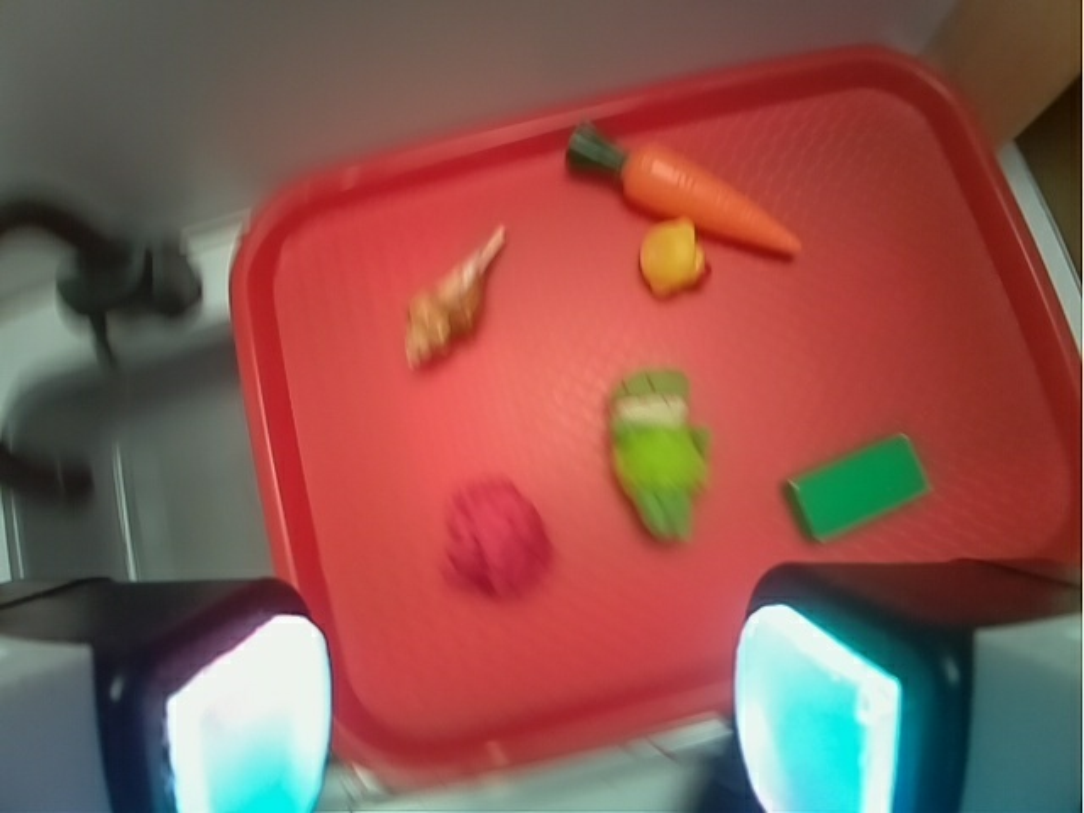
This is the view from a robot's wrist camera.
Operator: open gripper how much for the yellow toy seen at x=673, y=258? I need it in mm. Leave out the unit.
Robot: 30
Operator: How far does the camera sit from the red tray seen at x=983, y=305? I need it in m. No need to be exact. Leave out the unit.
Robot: 0.28
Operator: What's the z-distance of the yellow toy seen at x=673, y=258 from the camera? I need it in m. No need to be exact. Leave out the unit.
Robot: 0.27
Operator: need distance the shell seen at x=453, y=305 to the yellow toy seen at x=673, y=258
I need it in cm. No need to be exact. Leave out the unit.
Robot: 11
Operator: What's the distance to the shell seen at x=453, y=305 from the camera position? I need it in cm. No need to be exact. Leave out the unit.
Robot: 28
